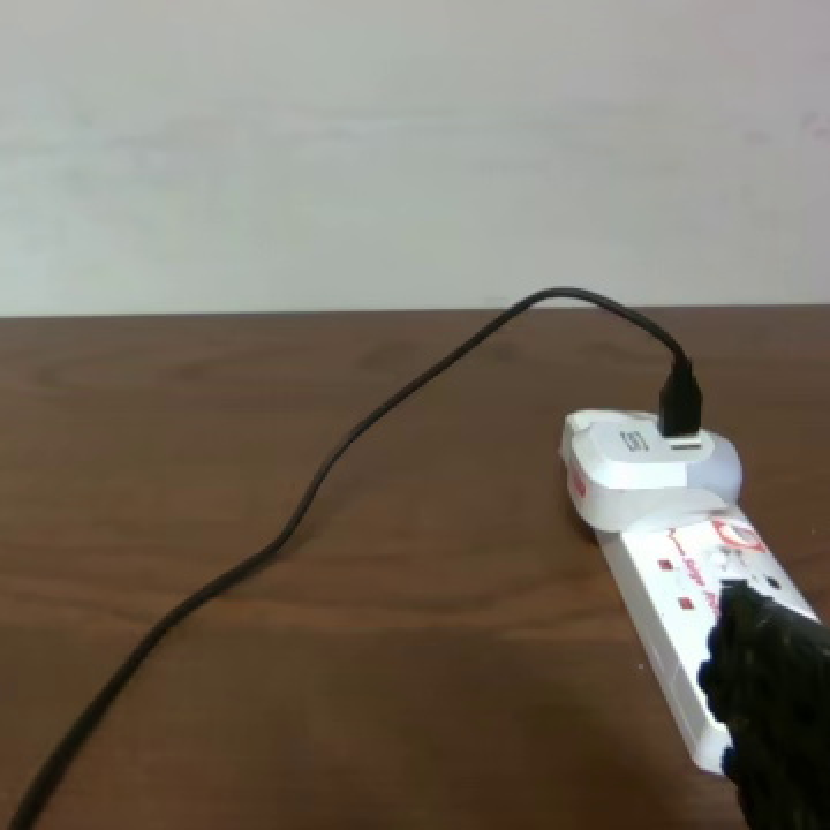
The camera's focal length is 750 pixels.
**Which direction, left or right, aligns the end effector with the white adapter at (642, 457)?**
right

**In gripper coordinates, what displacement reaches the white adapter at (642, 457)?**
right: 14.2 cm, down: 7.9 cm and forward: 21.0 cm

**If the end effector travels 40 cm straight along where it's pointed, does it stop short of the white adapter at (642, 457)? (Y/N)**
N

